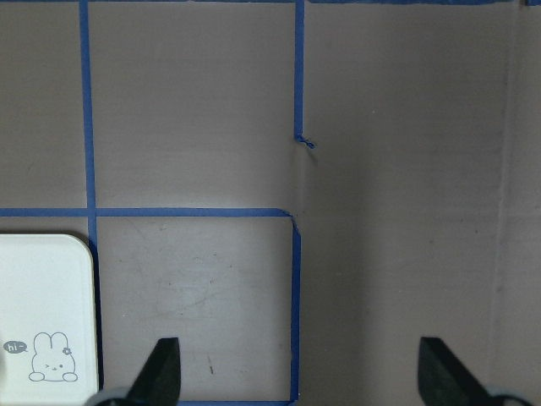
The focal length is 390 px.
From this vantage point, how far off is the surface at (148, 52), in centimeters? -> 44.0
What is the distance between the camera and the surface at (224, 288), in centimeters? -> 47.0
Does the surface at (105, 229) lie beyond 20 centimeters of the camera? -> yes
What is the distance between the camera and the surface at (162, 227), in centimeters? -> 46.2
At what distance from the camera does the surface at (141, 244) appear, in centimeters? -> 46.4
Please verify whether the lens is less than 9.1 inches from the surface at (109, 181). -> no
